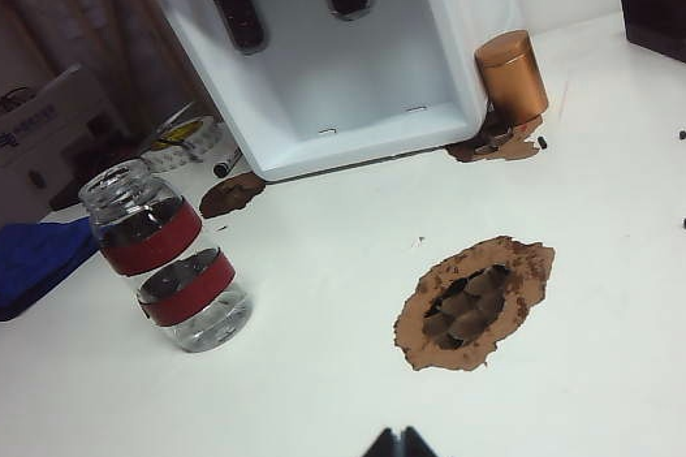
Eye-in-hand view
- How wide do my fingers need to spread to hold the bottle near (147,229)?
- around 2.4 inches
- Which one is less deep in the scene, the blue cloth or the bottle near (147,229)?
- the bottle
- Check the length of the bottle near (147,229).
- around 5.3 inches
